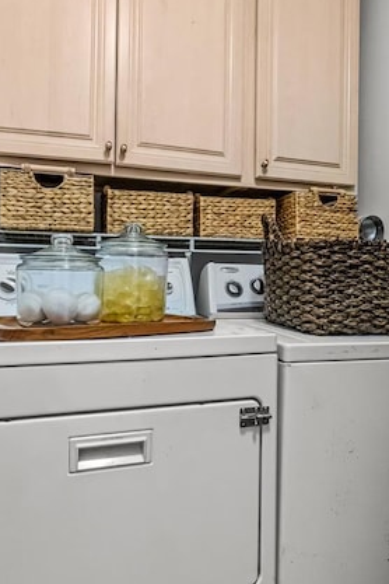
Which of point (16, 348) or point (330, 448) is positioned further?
point (330, 448)

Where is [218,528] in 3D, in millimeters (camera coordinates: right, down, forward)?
(53, 499, 1067)

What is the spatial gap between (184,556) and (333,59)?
178cm

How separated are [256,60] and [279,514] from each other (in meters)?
1.52

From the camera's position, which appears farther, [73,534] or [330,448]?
[330,448]

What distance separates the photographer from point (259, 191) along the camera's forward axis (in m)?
2.02

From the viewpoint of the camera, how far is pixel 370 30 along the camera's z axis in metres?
2.12

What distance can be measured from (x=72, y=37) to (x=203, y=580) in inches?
62.2

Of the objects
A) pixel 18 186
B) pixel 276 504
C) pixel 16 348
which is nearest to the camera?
pixel 16 348

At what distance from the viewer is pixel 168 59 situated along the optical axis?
171cm

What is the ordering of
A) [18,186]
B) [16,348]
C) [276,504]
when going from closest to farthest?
[16,348]
[276,504]
[18,186]

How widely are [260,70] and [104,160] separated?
2.26 ft

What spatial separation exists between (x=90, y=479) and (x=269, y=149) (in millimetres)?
1338

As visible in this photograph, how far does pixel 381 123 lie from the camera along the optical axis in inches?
79.8

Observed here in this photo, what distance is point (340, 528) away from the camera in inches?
45.9

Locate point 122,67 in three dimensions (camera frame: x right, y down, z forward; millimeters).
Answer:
(-239, -752, 1664)

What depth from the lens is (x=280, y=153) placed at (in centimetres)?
186

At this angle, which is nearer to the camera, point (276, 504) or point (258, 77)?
point (276, 504)

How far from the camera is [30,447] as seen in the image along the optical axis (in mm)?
929

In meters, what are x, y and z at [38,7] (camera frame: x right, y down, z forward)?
(-0.49, -0.90, 1.57)

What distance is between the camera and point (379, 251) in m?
1.27

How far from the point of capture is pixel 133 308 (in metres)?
1.17

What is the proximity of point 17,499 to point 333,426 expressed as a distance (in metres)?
0.68
